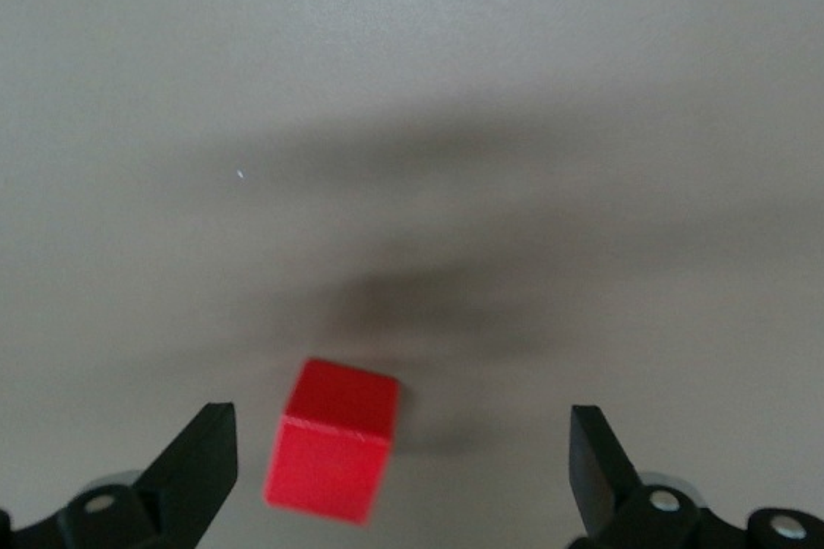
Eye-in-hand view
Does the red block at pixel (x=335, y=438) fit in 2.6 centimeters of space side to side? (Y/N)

N

